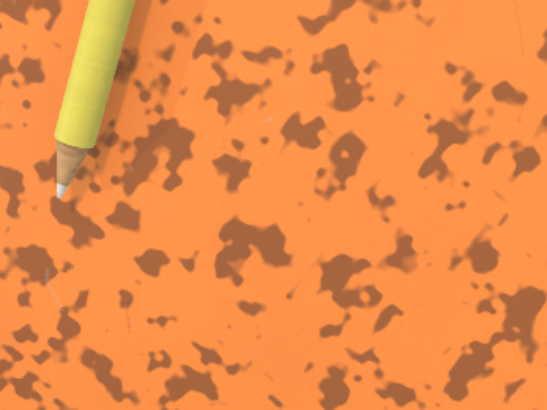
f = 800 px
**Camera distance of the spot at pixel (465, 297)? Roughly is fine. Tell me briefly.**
About 7 inches from the camera.

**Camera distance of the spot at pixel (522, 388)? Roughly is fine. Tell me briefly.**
About 7 inches from the camera.

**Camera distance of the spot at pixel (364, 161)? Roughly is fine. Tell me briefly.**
About 7 inches from the camera.

